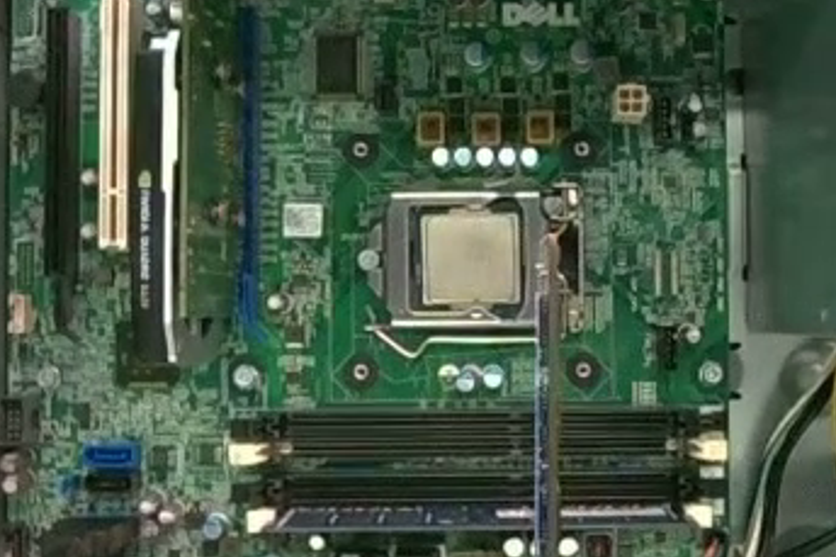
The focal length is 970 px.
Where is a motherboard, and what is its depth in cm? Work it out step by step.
Location: (309, 144)
Edge pixels: (11, 196), (724, 228)
Span in the image = sqrt((724 - 11)^2 + (228 - 196)^2) = 714 px
Physical span: about 24.3 cm
Distance from the camera = focal length * physical span / span in the image = 970 * 24.3 / 714 = 33.0 cm
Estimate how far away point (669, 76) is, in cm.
33.1
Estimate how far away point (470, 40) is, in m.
0.33
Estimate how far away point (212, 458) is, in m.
0.32
